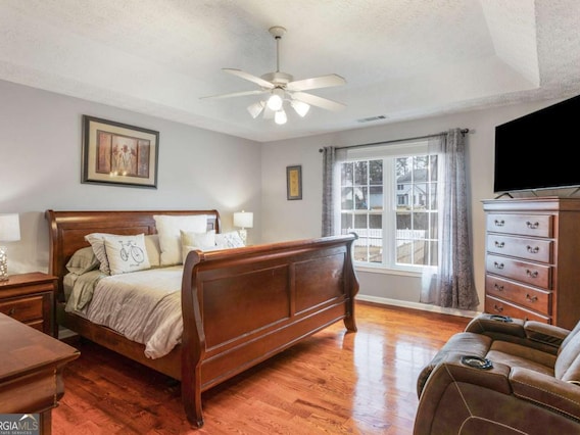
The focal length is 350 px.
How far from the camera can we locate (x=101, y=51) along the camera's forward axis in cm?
329

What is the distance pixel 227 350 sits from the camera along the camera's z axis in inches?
95.0

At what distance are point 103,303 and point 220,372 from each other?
1.26 metres

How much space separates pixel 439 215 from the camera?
4276 mm

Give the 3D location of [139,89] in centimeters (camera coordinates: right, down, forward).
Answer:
(-156, -133, 371)

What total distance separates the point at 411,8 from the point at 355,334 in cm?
301

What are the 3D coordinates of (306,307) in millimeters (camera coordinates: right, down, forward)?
(158, 829, 3223)

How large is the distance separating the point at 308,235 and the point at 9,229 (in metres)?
3.65

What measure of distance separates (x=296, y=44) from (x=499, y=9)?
5.26 feet

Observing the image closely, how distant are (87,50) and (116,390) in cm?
287

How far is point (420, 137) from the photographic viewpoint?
14.5 feet

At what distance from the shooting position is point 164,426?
2.19 m

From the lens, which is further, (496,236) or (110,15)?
(496,236)

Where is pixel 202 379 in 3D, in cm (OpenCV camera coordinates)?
(-55, 102, 225)

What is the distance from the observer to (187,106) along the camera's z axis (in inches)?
164

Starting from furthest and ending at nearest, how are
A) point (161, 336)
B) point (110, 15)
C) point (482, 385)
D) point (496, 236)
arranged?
point (496, 236) > point (110, 15) > point (161, 336) > point (482, 385)

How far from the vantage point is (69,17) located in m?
2.81

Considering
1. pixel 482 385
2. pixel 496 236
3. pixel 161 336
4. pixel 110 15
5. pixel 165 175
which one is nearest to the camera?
pixel 482 385

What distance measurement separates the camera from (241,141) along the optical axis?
568cm

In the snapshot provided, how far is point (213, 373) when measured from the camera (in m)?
2.32

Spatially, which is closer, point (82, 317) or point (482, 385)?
point (482, 385)

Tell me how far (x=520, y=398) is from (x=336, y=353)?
2.08m

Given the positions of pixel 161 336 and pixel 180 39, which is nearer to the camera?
pixel 161 336
